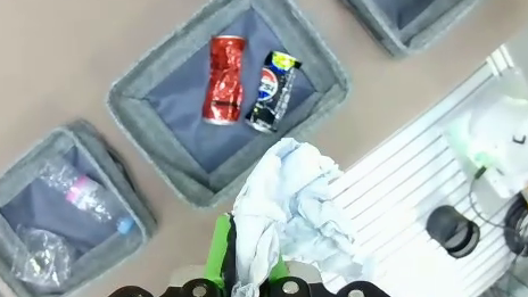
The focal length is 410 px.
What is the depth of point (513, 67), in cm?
70.8
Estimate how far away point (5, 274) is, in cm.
61.7
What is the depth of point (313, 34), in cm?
53.2
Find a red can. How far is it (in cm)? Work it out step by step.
Position in the image: (221, 110)
Opposite edges: (220, 125), (231, 35)
Size in pixels = sqrt((231 - 220)**2 + (125 - 35)**2) = 91 px
Actual size ~ 12.5 cm
Depth = focal length * actual size / size in pixels = 410 * 12.5 / 91 = 56.3 cm
